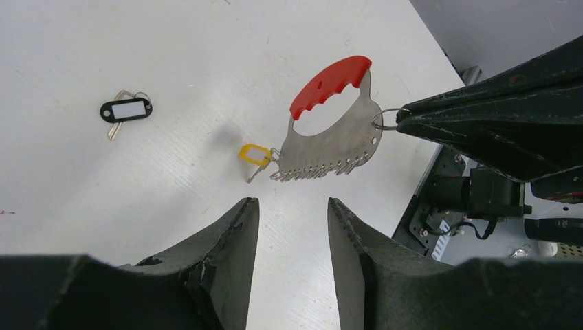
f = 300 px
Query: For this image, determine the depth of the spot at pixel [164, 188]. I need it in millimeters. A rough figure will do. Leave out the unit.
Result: 327
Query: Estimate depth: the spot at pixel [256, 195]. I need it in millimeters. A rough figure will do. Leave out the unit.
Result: 378
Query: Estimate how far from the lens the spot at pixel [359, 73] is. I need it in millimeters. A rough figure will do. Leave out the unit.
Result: 204
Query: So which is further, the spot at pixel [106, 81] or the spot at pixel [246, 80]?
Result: spot at pixel [246, 80]
